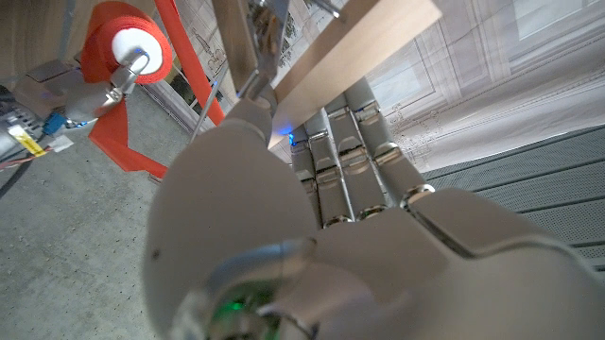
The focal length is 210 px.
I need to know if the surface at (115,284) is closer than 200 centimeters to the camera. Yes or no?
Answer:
yes
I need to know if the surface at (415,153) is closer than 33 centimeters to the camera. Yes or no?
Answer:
no
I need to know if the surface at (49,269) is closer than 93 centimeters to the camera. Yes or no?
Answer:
yes
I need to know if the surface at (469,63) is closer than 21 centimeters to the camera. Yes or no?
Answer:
no
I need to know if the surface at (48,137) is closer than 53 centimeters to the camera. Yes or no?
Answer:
yes
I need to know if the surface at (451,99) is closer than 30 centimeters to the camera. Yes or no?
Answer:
no
